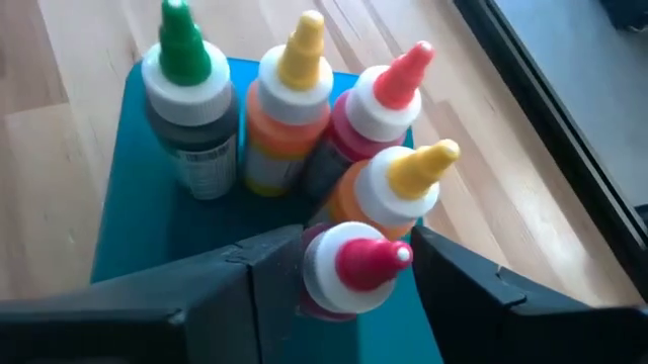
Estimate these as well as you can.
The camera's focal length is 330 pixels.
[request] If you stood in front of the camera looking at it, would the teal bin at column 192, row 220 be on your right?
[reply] yes
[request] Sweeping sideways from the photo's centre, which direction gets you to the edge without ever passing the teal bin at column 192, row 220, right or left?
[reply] right
